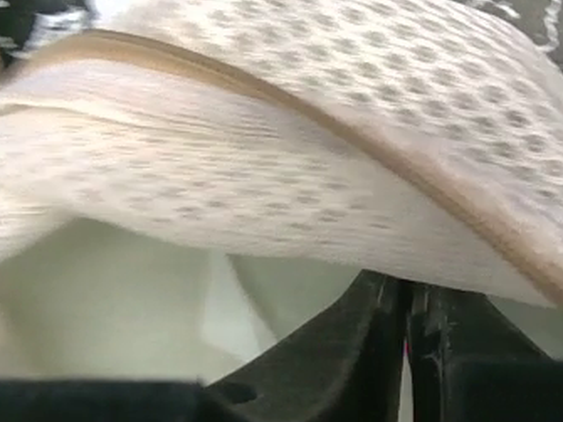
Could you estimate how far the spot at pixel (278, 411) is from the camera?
7.3 centimetres.

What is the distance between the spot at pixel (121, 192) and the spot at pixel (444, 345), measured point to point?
5.6 centimetres.

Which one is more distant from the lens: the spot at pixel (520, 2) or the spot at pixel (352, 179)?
The spot at pixel (520, 2).

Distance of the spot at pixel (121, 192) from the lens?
11.9 centimetres.

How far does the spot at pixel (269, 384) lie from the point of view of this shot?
8.4 centimetres.

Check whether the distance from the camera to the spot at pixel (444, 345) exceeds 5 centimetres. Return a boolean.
True

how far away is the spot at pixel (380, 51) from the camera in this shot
11.6 centimetres.

